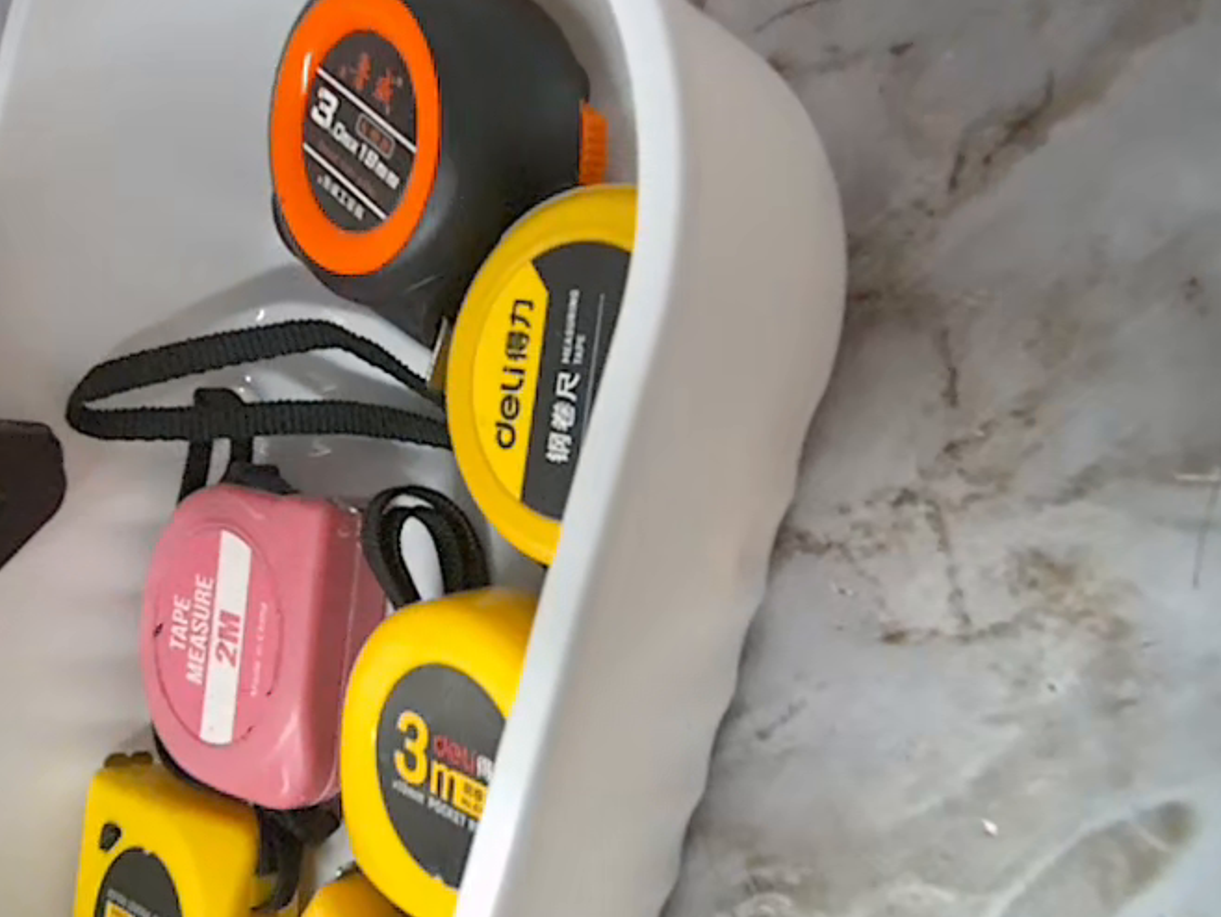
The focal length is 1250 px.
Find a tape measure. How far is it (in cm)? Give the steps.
Location: (435, 127)
Opposite edges: (292, 247), (539, 6)
Apparent size = sqrt((539 - 292)**2 + (247 - 6)**2) = 345 px
Real size ~ 5.7 cm
Distance = focal length * real size / apparent size = 1250 * 5.7 / 345 = 20.7 cm
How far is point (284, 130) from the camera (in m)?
0.218
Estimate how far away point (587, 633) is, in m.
0.143
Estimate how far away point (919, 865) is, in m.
0.181
